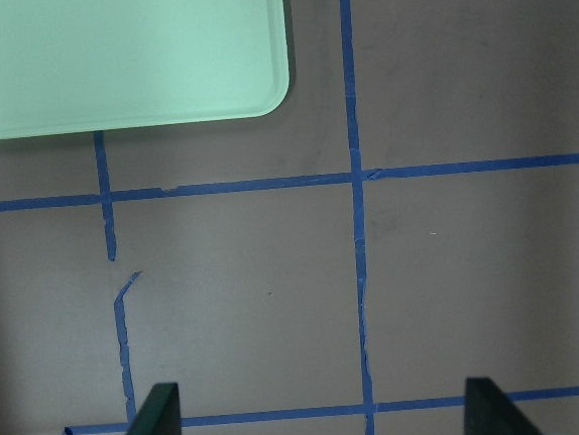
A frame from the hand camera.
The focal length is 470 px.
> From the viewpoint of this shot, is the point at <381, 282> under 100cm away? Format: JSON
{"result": true}
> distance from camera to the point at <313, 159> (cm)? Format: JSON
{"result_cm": 45.1}
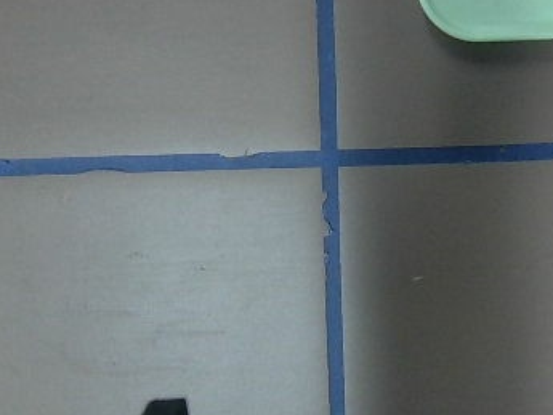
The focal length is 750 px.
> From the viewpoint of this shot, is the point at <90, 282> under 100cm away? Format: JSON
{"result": true}
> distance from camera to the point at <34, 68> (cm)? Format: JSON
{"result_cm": 45.0}
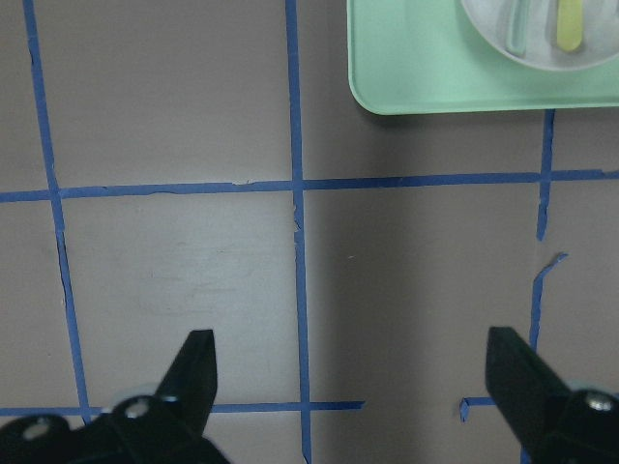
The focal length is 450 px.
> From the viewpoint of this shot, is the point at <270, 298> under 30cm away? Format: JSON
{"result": false}
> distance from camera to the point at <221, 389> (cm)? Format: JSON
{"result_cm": 48.4}
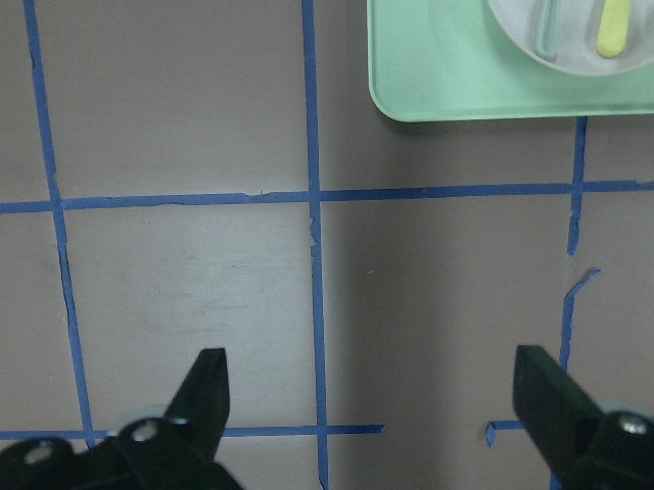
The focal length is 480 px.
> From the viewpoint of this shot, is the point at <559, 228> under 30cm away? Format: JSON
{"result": false}
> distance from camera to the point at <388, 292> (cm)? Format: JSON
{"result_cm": 45.9}
